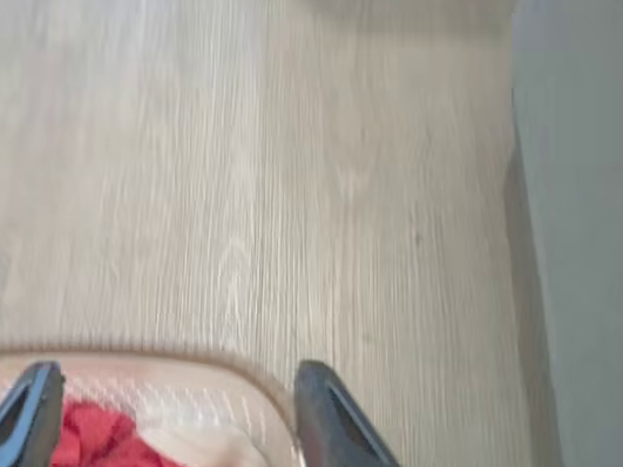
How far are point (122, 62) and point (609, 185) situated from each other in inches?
20.64

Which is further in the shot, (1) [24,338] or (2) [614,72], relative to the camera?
(1) [24,338]

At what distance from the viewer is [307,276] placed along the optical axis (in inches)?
20.42

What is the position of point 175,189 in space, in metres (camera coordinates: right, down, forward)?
(-0.134, -0.045, 0.569)

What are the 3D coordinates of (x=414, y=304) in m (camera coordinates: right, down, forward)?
(0.082, 0.059, 0.504)

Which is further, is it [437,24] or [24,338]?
[437,24]

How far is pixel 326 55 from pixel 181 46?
16.4 centimetres

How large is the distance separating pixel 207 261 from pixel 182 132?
0.511 feet

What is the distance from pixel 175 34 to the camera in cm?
66.6

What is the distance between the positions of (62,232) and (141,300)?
0.400 feet

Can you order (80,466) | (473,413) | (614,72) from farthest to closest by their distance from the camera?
1. (473,413)
2. (80,466)
3. (614,72)

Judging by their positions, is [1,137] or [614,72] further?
[1,137]

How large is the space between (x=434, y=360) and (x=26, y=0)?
0.663 m

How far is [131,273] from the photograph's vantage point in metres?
0.527

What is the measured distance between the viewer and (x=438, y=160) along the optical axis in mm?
567

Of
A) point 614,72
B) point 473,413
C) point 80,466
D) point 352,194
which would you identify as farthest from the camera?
point 352,194

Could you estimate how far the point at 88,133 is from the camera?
0.610 metres

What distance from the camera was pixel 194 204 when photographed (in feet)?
1.833

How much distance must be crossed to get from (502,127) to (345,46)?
17.7cm

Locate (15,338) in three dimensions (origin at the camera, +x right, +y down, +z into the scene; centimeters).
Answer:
(-27.7, 9.8, 49.8)

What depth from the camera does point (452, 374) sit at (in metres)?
0.477

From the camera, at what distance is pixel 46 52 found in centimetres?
67.2

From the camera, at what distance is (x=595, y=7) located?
0.322 metres
